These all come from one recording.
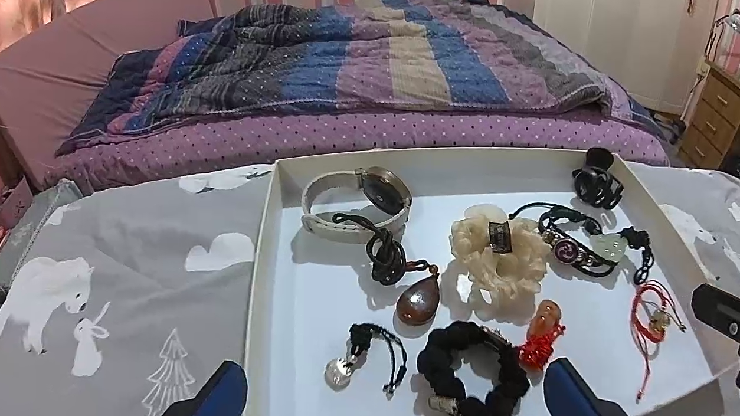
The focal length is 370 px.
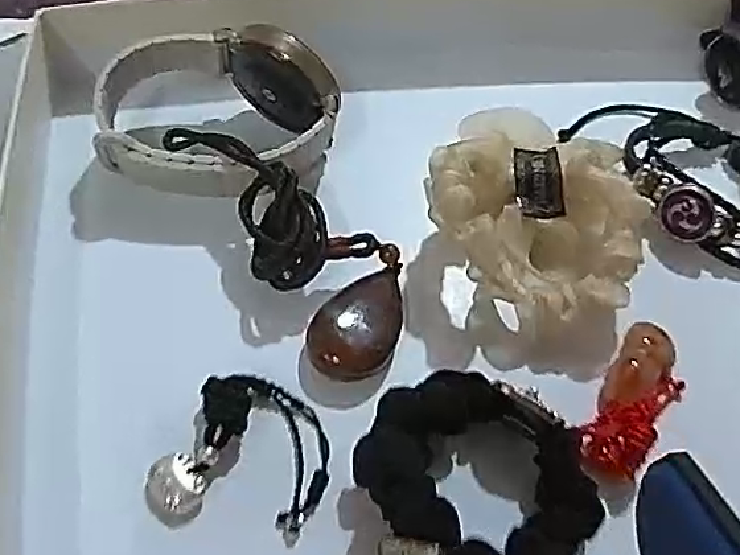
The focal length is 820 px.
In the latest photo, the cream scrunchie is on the right.
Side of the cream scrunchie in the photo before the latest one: right.
